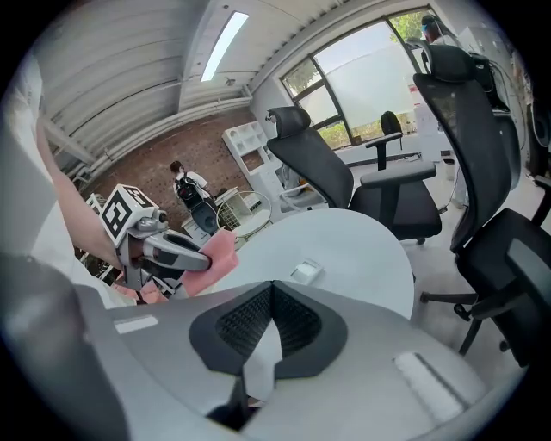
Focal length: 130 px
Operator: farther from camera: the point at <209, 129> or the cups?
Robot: I can't find the cups in this picture.
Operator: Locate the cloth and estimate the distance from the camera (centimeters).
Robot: <214, 255>, 19 centimetres
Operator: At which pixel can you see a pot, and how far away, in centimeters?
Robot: I can't answer that: there isn't a pot in the photo.
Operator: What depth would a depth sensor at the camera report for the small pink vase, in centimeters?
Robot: There isn't a small pink vase in this view.
